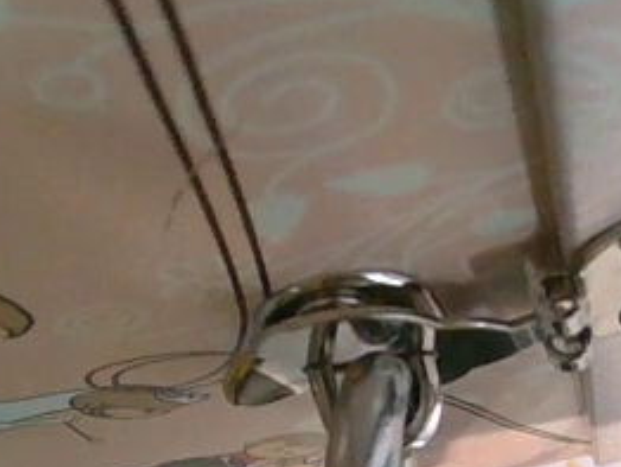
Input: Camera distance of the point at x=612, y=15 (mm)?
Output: approximately 53 millimeters
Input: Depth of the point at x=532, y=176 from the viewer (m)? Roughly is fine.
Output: approximately 0.07 meters
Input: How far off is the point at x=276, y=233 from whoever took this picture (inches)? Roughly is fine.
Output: approximately 3 inches
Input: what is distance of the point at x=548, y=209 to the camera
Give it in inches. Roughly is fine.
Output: approximately 3 inches
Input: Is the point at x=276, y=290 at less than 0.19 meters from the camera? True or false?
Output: true
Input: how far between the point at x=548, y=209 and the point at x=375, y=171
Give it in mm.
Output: approximately 16 millimeters
